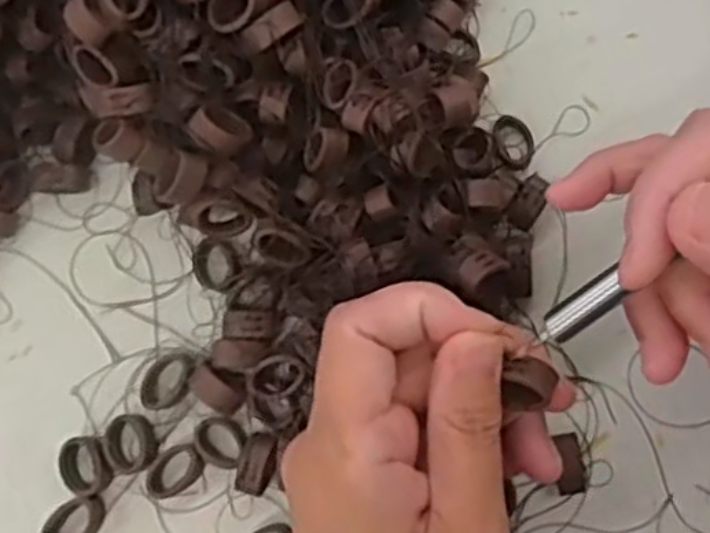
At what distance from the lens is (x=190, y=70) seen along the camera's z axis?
0.316 metres

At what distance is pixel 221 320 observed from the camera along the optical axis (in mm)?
348

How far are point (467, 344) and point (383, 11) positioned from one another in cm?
13.3

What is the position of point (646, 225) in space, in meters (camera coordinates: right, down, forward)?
(0.072, -0.010, 0.210)

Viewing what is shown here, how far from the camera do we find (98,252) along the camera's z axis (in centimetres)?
36.9

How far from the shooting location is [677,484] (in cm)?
31.8

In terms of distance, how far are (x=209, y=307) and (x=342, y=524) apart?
0.413 ft

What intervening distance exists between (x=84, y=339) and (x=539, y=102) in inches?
7.73

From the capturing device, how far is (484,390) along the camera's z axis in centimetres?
25.0

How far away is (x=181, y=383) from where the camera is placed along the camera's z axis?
0.346 metres

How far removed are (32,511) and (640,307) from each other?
23.7cm

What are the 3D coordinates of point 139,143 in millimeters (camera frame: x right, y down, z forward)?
(-72, -44, 320)

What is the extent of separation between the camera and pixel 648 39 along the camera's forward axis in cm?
33.6

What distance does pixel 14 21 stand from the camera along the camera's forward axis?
0.340 meters

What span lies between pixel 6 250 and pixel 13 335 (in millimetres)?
33

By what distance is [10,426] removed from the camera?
0.364 metres

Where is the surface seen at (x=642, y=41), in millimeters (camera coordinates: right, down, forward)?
(117, -91, 336)
